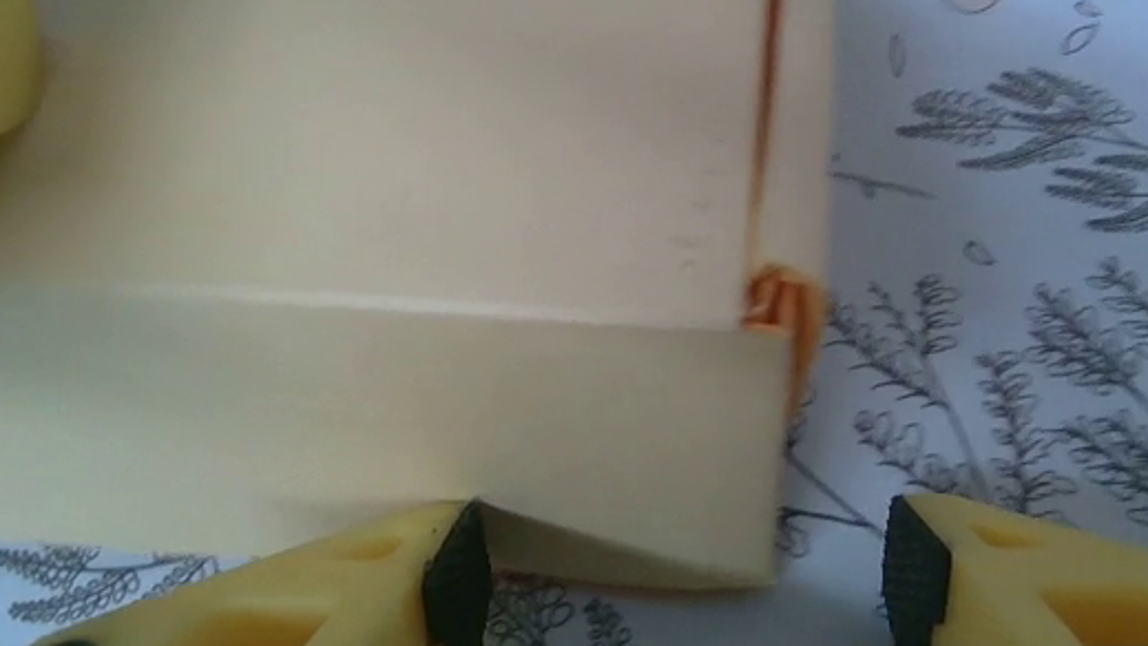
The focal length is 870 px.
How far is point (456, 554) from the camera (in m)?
0.081
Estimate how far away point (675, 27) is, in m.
0.087
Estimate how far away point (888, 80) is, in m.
0.133
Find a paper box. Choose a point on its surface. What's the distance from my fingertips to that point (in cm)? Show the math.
Where the fingertips would meet: pixel (689, 538), depth ≈ 9.3 cm
Paper box: pixel (410, 193), depth ≈ 8.0 cm
Ahead = object depth − fingertip depth = 8.0 − 9.3 = -1.3 cm
Right of the fingertips ≈ -2.6 cm
Down from the fingertips ≈ -3.7 cm
Total distance = √(ahead² + right² + down²) = √((-1.3)² + (-2.6)² + (-3.7)²) = 4.7 cm
